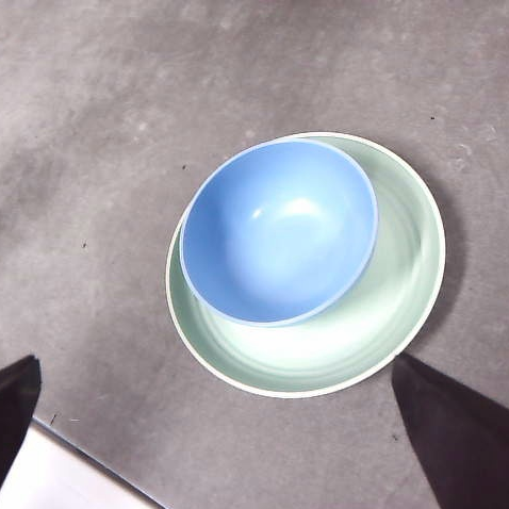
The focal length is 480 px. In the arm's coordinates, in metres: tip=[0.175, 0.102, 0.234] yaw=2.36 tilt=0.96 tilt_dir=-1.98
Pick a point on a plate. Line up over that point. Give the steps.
Plate: pixel (399, 288)
Where the gripper would land: (376, 455)
Error right in the picture ≈ 0.032 m
Error up in the picture ≈ 0.101 m
Picture right, in the arm's axes = (cos(yaw), sin(yaw)) = (cos(2.36), sin(2.36)) = (-0.710, 0.704)
Picture up, in the arm's axes = (-sin(yaw), cos(yaw)) = (-0.704, -0.710)
Move = error right × picture right + error up × picture up = 0.032 × (-0.710, 0.704) + 0.101 × (-0.704, -0.710) = (-0.094, -0.049) m
New position = tip + move = (0.175, 0.102) + (-0.094, -0.049) = (0.081, 0.053) m
Length of the move = √((-0.094)² + (-0.049)²) = 0.106 m
Lined up to begin with (within 0.02 m)? 0.106 ≥ 0.02, so no
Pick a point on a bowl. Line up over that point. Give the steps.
Bowl: pixel (277, 232)
Where the gripper would land: (376, 455)
Error right in the picture ≈ -0.048 m
Error up in the picture ≈ 0.161 m
Picture right, in the arm's axes = (cos(yaw), sin(yaw)) = (cos(2.36), sin(2.36)) = (-0.710, 0.704)
Picture up, in the arm's axes = (-sin(yaw), cos(yaw)) = (-0.704, -0.710)
Move = error right × picture right + error up × picture up = -0.048 × (-0.710, 0.704) + 0.161 × (-0.704, -0.710) = (-0.079, -0.148) m
New position = tip + move = (0.175, 0.102) + (-0.079, -0.148) = (0.096, -0.046) m
Length of the move = √((-0.079)² + (-0.148)²) = 0.168 m
Lined up to begin with (within 0.02 m)? 0.168 ≥ 0.02, so no
